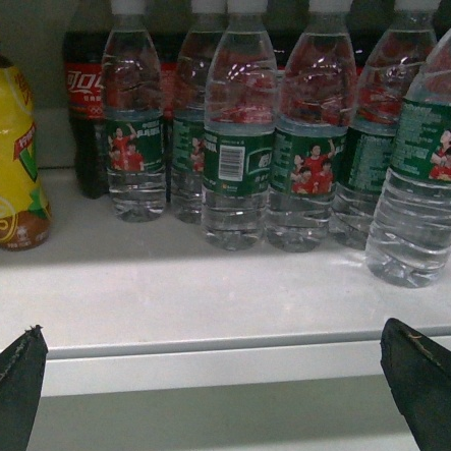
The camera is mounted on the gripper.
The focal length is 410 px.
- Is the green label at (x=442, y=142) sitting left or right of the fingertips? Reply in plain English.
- The side of the gripper that the green label at (x=442, y=142) is on is the right.
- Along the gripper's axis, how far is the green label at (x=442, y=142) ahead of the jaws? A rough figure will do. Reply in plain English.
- Along the tool axis, the green label at (x=442, y=142) sits beyond the tool tip by 21 cm.
